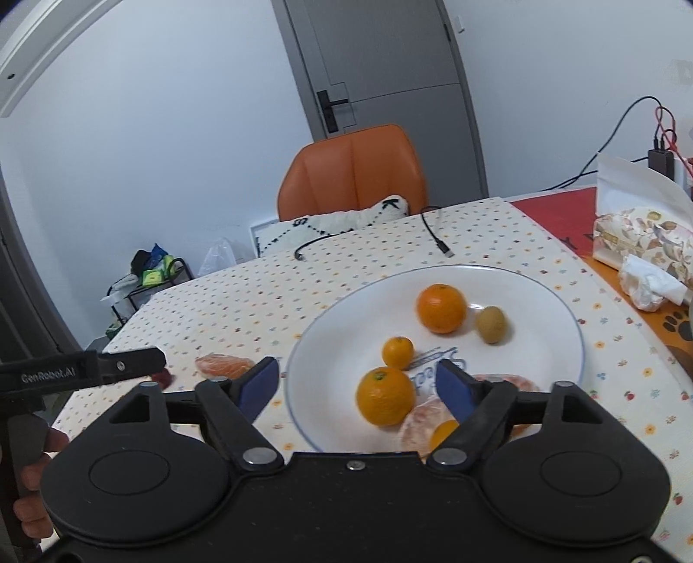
How far is the spot at column 173, row 186 from where the picture was taken in cm?
I'd say 161.7 cm.
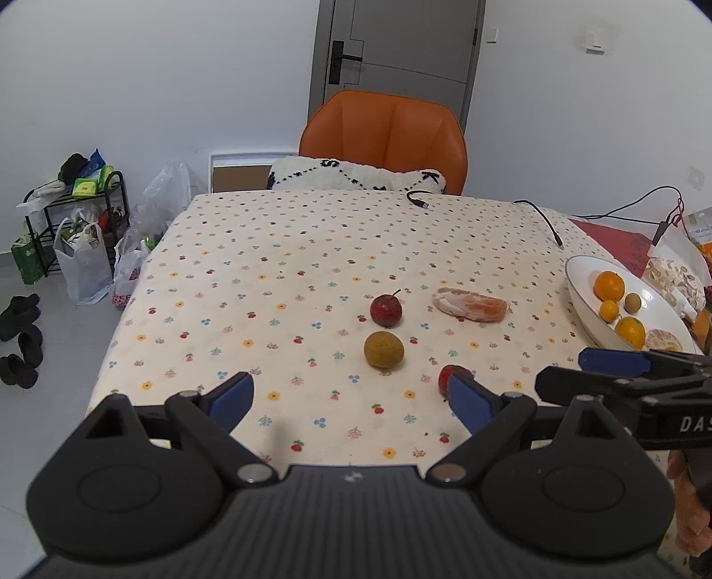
How far is the spot at column 298, row 232 from where the picture was taken in cm?
I'd say 37.6 cm.
